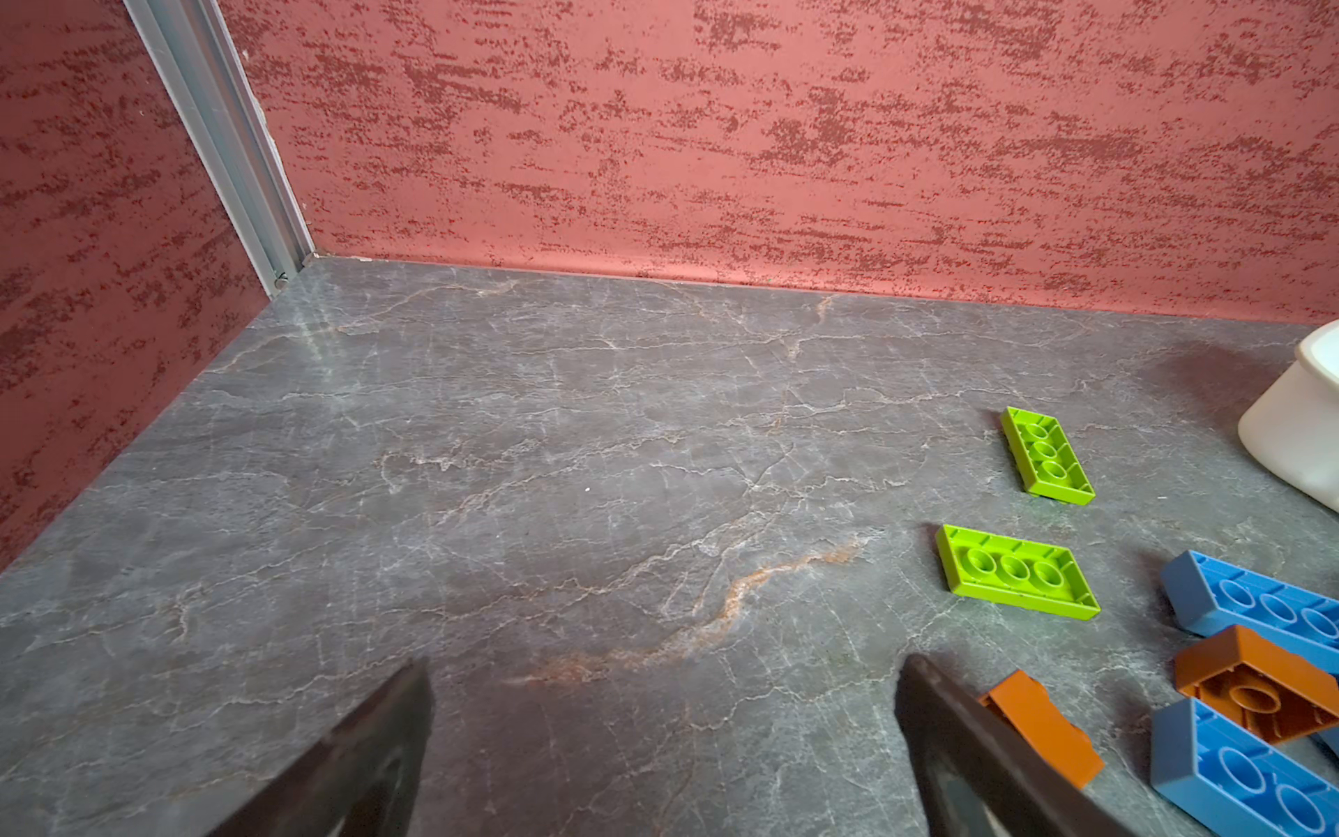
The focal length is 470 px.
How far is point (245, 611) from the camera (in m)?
0.192
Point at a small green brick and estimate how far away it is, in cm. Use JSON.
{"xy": [1006, 570], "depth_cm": 22.8}
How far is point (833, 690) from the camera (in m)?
0.194
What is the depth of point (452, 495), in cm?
24.0
